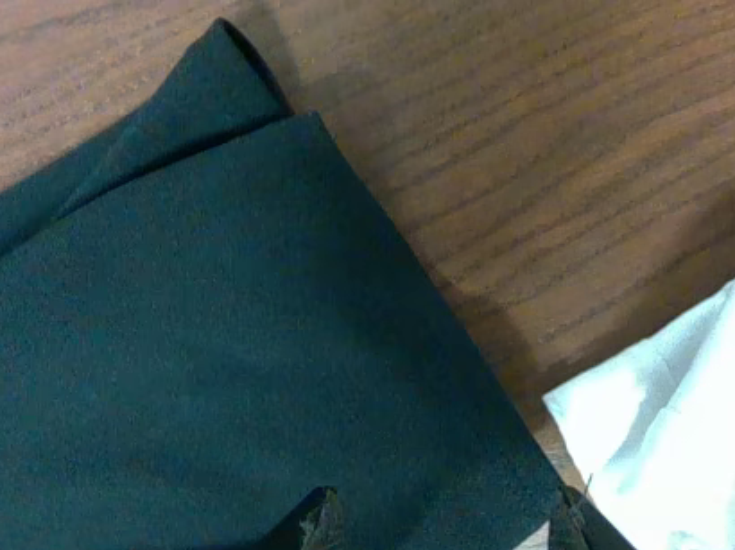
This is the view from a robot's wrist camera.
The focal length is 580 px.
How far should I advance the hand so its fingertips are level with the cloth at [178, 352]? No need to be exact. 7 centimeters.
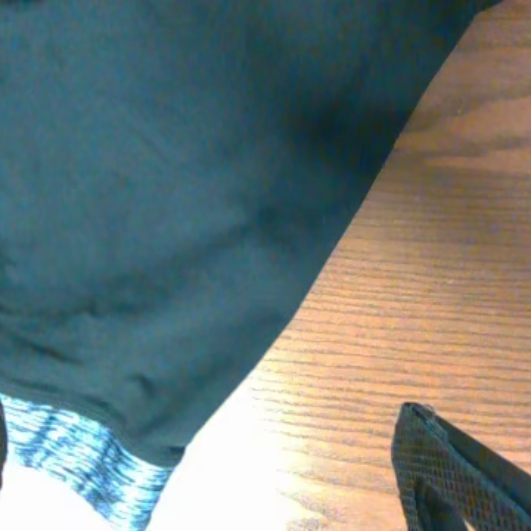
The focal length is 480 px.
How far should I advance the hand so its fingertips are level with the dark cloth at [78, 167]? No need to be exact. 17 centimeters.
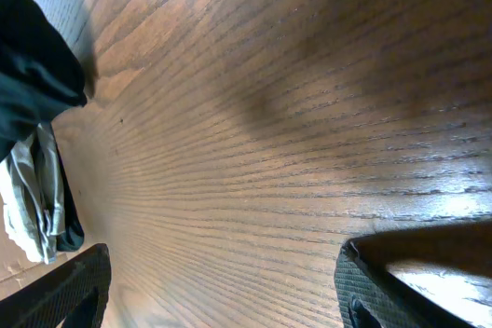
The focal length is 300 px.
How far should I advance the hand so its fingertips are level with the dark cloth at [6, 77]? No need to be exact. 13 centimeters.
